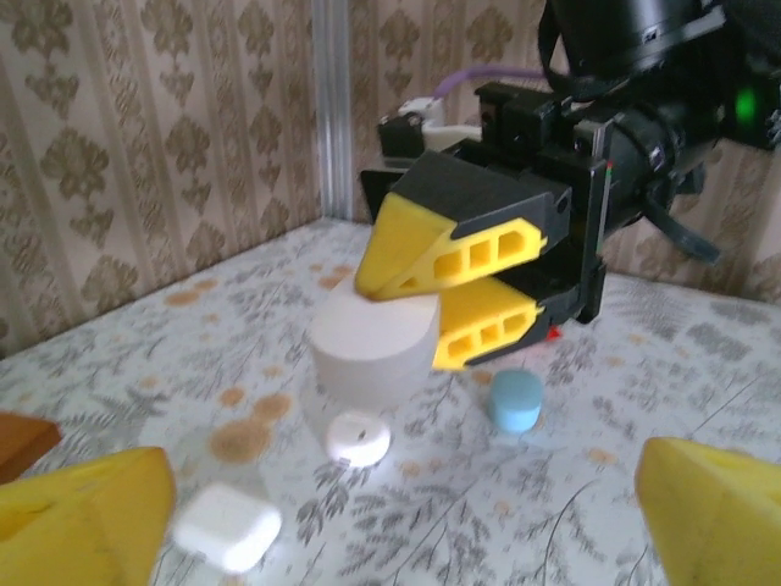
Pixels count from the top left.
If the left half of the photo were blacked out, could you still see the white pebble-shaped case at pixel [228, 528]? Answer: no
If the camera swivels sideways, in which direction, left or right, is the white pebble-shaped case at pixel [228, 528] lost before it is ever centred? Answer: right
